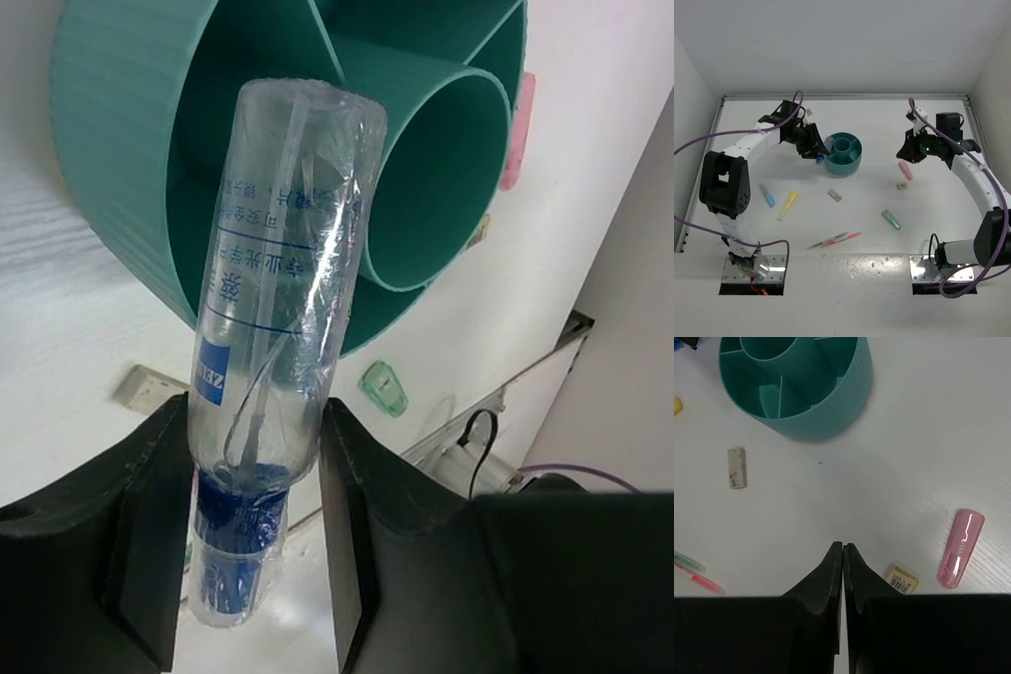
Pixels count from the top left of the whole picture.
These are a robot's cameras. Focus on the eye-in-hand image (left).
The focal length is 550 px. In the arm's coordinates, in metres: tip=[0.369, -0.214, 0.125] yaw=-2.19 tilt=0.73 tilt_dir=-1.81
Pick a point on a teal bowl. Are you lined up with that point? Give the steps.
Teal bowl: at (110, 171)
Spot straight below the gripper: (78, 256)
Error right in the picture ≈ -0.010 m (as if seen from straight overhead; perspective puts the point's pixel right of the landing spot)
Error up in the picture ≈ 0.055 m
Picture right, in the arm's axes = (cos(yaw), sin(yaw)) = (cos(-2.19), sin(-2.19)) = (-0.580, -0.814)
Picture up, in the arm's axes = (-sin(yaw), cos(yaw)) = (0.814, -0.580)
Move = error right * picture right + error up * picture up = -0.010 * (-0.580, -0.814) + 0.055 * (0.814, -0.580) = (0.051, -0.024) m
New position = tip + move = (0.369, -0.214) + (0.051, -0.024) = (0.420, -0.238) m
Distance to move = sqrt(0.051^2 + (-0.024)^2) = 0.056 m
Lined up (within 0.02 m)? 0.056 >= 0.02, so no
